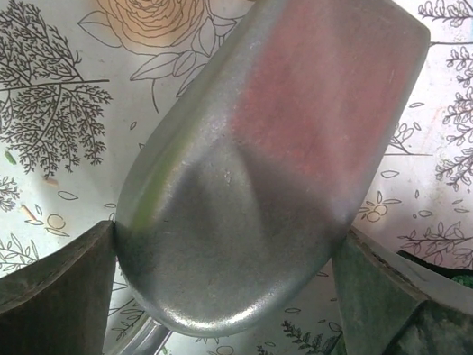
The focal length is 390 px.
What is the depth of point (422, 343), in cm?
7.9
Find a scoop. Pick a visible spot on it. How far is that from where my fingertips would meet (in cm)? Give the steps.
Where the fingertips would meet: at (226, 231), depth ≈ 14.9 cm
Scoop: at (250, 177), depth ≈ 12.3 cm
Ahead = object depth - fingertip depth = 12.3 - 14.9 = -2.6 cm
Right of the fingertips ≈ 0.7 cm
Down from the fingertips ≈ -2.0 cm
Straight-line distance = √(ahead² + right² + down²) = √((-2.6)² + 0.7² + (-2.0)²) = 3.4 cm
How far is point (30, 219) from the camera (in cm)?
16.4
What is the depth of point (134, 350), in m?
0.190
